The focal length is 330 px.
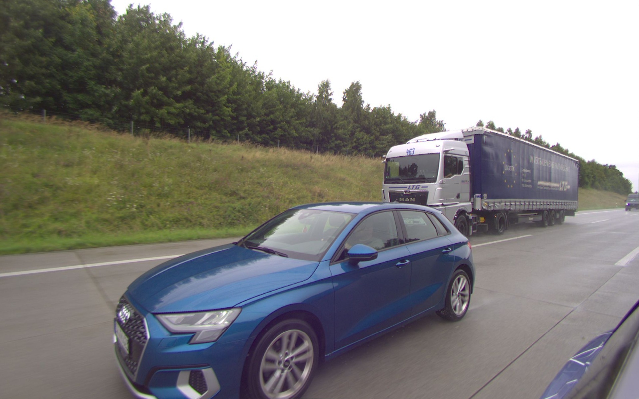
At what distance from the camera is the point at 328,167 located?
1195 inches

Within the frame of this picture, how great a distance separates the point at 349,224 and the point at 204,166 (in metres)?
17.1

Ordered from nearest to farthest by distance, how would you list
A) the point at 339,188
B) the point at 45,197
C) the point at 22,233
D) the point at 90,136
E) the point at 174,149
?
the point at 22,233
the point at 45,197
the point at 90,136
the point at 174,149
the point at 339,188

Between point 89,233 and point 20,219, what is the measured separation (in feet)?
12.4

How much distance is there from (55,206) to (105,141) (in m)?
7.97

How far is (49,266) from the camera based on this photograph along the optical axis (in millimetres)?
7009

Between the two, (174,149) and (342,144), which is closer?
(174,149)

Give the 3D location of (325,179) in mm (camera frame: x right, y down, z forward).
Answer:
(884, -1319, 27114)

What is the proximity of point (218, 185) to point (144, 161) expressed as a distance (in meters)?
4.51

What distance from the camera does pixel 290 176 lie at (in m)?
25.0

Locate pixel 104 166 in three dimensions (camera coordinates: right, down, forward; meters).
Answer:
(-10.72, -1.46, 16.81)

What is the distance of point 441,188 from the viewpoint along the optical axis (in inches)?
422

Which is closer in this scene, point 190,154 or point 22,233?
point 22,233

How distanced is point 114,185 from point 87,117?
18.4 meters

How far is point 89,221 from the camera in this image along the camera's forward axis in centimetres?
1247

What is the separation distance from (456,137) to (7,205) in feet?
54.2

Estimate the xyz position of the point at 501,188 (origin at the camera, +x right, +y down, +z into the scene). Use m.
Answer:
(7.54, -0.28, 13.35)

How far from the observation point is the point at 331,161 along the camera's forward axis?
32230 mm

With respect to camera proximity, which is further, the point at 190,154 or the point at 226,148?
the point at 226,148

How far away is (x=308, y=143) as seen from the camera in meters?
47.8

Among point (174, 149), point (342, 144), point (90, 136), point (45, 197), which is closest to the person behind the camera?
point (45, 197)

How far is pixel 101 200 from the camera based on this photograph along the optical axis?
45.7ft

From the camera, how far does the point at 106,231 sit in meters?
12.6
